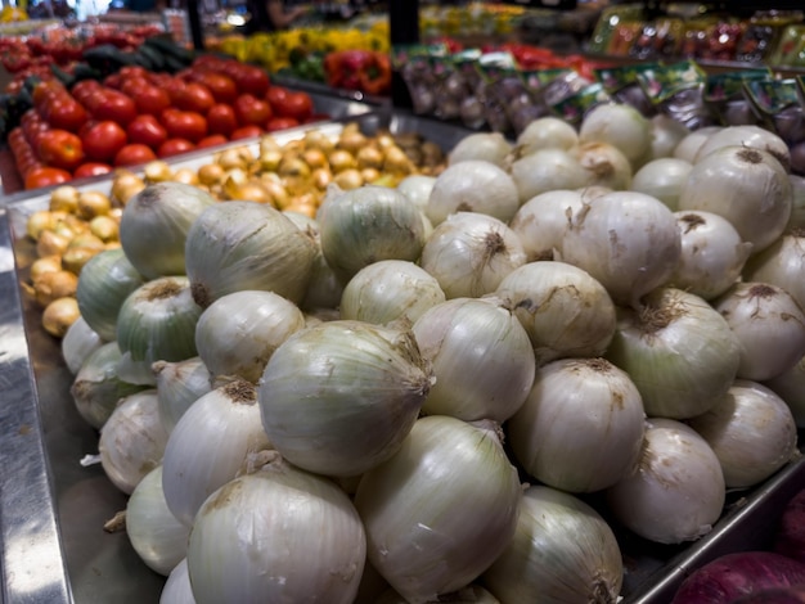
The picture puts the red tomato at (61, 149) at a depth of 42.1 in.
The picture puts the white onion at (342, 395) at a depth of 19.4 in.
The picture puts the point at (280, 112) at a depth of 48.4 in.
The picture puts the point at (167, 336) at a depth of 23.7 in.
